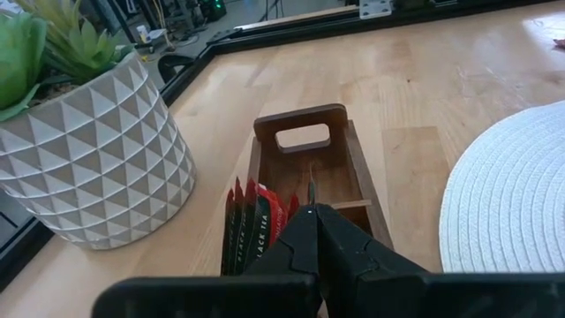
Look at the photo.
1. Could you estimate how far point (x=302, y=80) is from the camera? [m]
I'd estimate 0.392 m.
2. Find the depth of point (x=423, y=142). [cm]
Approximately 24.8 cm.
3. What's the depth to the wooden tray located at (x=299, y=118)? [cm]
Estimated at 21.0 cm.
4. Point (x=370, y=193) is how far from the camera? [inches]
Point (x=370, y=193) sits about 6.4 in away.
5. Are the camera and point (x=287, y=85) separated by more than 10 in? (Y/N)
Y
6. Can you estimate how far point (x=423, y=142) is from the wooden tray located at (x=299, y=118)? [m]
Somewhere around 0.117 m.
